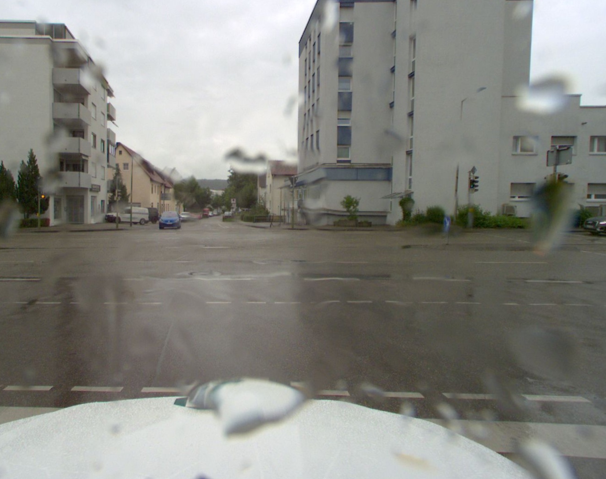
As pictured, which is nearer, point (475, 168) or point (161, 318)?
point (161, 318)

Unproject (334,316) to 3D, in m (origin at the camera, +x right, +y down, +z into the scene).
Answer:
(0.46, 1.28, 7.96)

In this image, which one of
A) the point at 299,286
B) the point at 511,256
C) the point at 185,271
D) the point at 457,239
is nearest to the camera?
the point at 299,286

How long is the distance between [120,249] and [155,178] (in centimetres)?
5055

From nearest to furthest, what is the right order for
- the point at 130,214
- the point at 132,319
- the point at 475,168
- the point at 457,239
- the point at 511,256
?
1. the point at 132,319
2. the point at 511,256
3. the point at 457,239
4. the point at 475,168
5. the point at 130,214

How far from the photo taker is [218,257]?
53.6 feet

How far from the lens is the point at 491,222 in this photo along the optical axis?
32.1 m

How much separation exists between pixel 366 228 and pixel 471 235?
272 inches

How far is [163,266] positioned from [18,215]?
24986 mm

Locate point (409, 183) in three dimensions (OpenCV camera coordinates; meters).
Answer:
(7.42, -4.16, 35.55)

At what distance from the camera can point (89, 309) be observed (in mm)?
7676

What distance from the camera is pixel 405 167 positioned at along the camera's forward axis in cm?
3566

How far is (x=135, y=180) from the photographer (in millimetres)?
62049

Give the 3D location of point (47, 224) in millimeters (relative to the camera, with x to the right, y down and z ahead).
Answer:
(-19722, -1133, 31392)

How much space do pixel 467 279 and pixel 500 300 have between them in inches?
115

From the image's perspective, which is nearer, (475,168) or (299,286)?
(299,286)

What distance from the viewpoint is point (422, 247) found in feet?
68.8

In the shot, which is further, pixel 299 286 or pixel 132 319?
pixel 299 286

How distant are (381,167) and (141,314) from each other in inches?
1304

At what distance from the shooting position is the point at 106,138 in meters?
44.1

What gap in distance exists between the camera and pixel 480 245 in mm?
21158

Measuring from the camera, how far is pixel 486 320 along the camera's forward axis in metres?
8.11

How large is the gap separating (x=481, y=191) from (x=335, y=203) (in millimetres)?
10330
